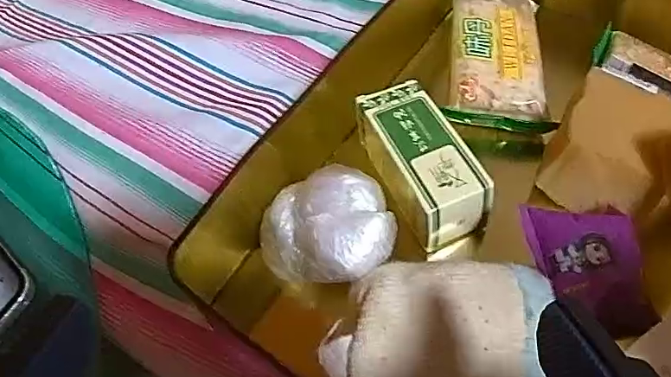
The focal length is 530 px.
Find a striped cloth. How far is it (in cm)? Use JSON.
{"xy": [152, 12], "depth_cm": 35.6}
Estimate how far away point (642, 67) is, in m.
0.242
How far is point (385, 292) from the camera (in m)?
0.162
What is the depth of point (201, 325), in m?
0.221
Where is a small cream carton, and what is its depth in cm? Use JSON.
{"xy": [436, 184], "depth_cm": 20.1}
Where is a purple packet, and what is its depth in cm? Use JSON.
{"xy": [589, 254], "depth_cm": 16.7}
